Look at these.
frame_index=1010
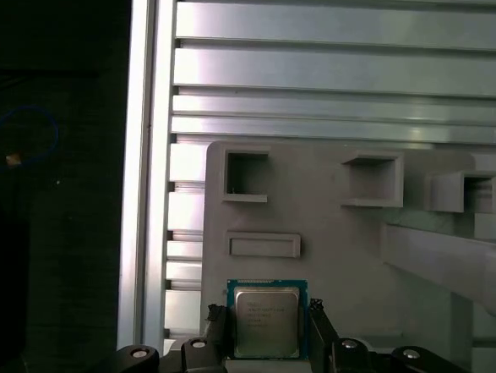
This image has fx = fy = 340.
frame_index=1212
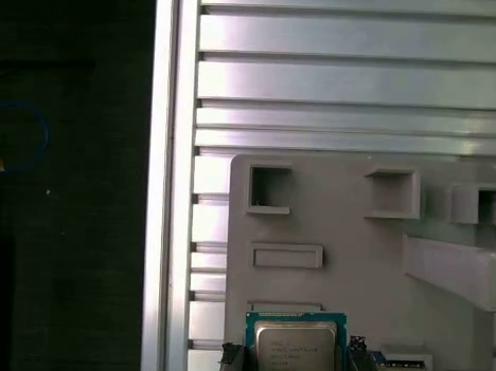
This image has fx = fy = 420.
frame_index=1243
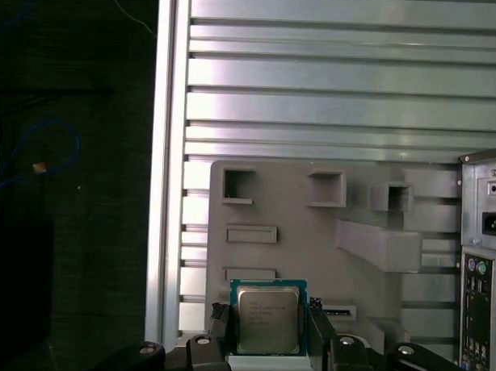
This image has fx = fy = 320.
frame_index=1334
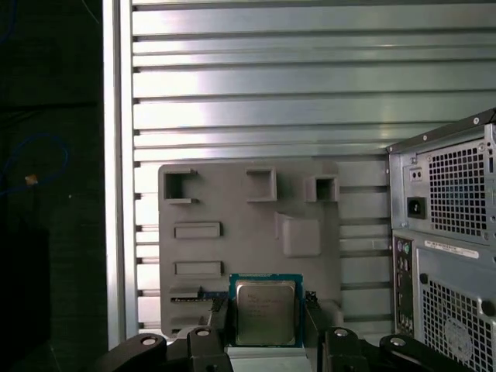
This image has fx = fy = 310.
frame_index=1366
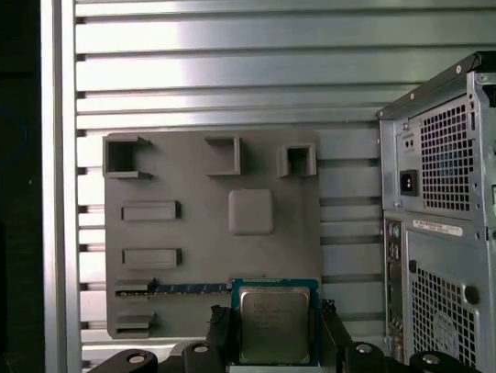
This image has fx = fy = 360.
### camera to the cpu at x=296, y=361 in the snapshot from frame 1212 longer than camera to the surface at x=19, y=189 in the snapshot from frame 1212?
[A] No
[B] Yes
A

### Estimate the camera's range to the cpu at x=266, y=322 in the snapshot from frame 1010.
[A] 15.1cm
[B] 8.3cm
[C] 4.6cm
A

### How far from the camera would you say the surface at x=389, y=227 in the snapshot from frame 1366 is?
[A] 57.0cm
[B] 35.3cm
B

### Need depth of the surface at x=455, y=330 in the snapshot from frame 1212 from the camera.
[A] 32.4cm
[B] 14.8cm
A

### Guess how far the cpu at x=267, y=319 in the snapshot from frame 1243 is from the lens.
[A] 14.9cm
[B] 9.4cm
A

